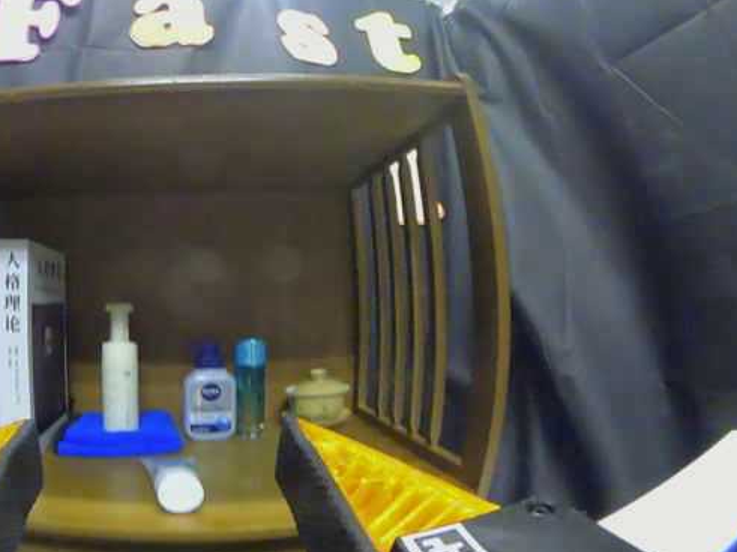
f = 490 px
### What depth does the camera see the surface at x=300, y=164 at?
Approx. 0.555 metres.

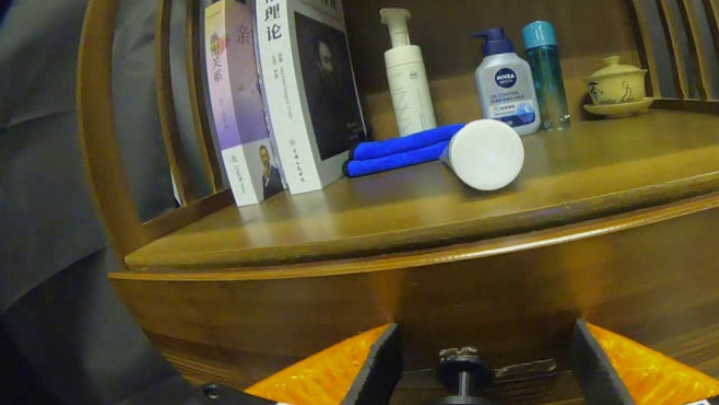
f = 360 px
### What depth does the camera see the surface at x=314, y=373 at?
Approx. 0.111 metres.

